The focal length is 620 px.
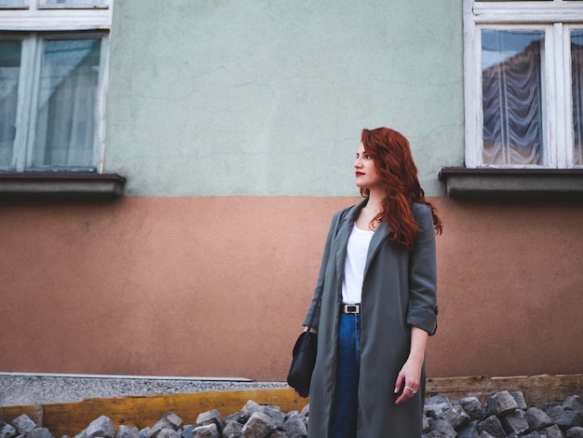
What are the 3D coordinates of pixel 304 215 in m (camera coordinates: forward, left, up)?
(4.94, -0.10, 0.03)

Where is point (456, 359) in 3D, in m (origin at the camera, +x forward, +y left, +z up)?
(4.73, -1.25, -1.06)

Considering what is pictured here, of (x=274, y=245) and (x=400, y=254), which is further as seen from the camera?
(x=274, y=245)

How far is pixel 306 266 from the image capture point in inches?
193

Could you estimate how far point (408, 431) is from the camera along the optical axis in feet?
8.24

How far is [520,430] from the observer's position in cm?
363

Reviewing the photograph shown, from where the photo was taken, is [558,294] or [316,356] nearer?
[316,356]

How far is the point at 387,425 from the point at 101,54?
4180mm

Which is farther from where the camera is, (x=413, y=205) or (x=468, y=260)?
(x=468, y=260)

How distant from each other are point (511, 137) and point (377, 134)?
2.67 metres

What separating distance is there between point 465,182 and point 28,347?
3645 millimetres

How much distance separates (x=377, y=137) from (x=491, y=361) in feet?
8.57

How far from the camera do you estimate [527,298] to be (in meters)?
4.76

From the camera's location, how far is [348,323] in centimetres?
265

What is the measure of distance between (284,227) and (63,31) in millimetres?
2591

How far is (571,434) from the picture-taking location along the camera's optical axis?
3.66 m

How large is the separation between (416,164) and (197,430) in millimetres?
2609

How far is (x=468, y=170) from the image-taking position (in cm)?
471

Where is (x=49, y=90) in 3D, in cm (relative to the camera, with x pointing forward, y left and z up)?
(541, 210, 111)

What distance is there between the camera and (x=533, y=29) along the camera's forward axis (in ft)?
17.0

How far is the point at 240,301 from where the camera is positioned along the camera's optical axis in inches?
192
